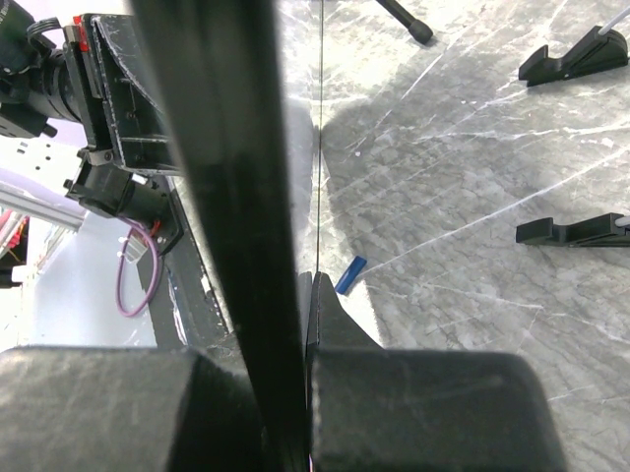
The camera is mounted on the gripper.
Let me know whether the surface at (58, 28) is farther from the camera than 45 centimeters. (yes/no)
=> No
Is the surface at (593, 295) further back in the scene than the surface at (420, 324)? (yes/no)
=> No
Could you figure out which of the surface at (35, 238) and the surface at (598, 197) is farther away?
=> The surface at (35, 238), by depth.
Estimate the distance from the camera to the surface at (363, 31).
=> Its depth is about 51.0 centimeters.
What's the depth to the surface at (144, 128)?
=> The surface at (144, 128) sits about 27.1 centimeters away.
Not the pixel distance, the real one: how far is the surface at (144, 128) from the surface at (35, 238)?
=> approx 102.9 centimeters
